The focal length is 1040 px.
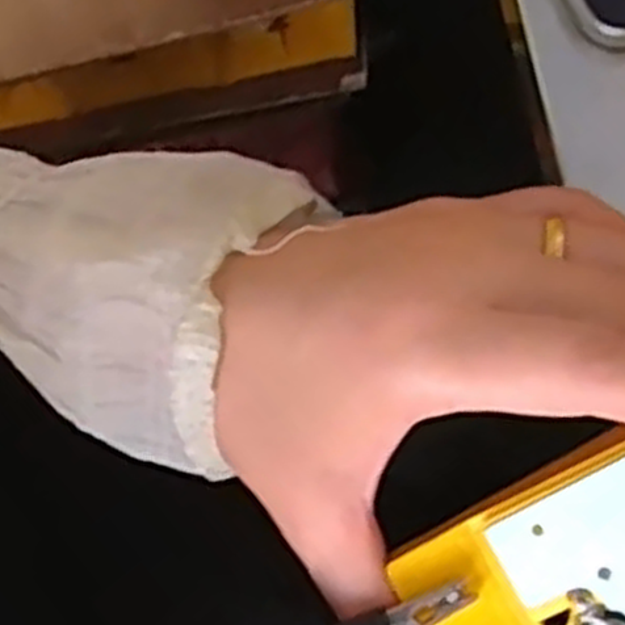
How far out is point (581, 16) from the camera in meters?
0.29

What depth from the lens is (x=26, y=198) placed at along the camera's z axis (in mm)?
280

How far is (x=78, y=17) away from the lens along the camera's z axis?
0.51m

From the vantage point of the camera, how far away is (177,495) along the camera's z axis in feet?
1.54

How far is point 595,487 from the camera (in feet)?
0.76

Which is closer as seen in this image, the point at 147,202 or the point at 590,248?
the point at 590,248

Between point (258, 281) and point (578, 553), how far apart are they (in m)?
0.10

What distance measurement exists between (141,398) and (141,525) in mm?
208

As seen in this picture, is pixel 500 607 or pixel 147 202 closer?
pixel 500 607

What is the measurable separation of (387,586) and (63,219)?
0.12m

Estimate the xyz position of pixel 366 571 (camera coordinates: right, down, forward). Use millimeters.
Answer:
(13, 62, 249)

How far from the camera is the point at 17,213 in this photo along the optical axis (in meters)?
0.28

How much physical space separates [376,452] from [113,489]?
0.829ft

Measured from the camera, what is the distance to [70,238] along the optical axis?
10.47 inches

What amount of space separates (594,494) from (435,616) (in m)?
0.05

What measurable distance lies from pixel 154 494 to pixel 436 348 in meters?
0.28

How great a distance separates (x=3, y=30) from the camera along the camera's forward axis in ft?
1.67

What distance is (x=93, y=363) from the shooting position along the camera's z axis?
266 mm

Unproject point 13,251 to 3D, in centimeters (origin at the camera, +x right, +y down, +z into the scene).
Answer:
(-7.6, -1.6, 27.4)

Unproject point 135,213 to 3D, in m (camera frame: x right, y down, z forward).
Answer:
(-0.045, -0.026, 0.270)
